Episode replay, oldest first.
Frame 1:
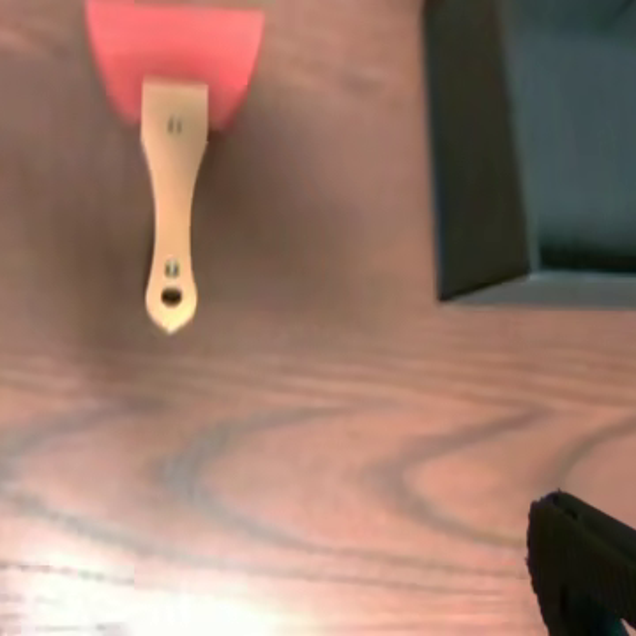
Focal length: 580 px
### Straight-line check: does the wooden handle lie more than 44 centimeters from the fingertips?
no

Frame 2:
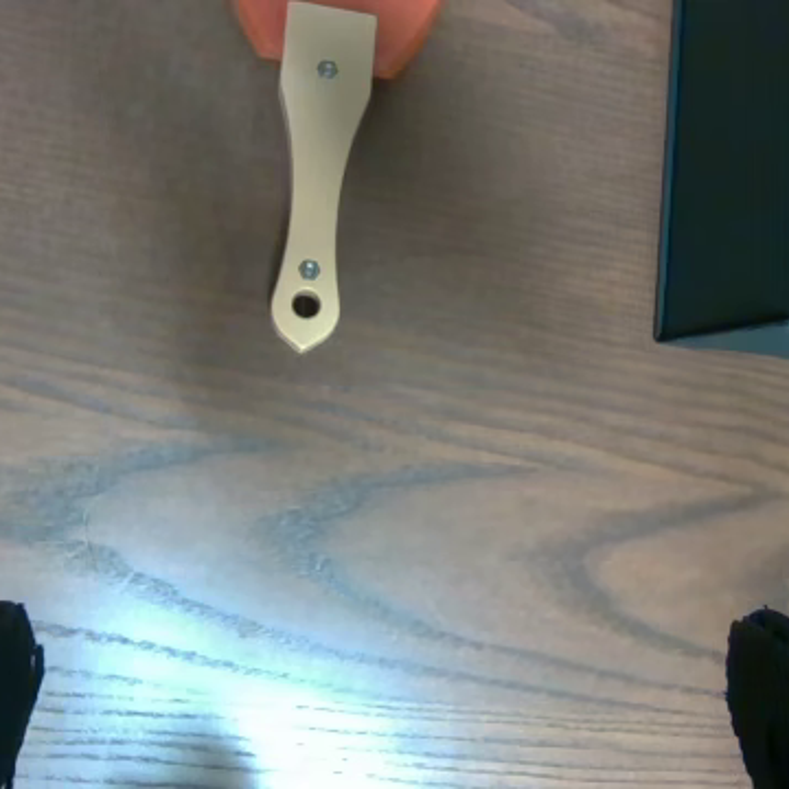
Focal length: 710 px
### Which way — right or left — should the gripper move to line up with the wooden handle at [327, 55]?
left

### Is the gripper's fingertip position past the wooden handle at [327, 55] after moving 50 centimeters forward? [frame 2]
yes

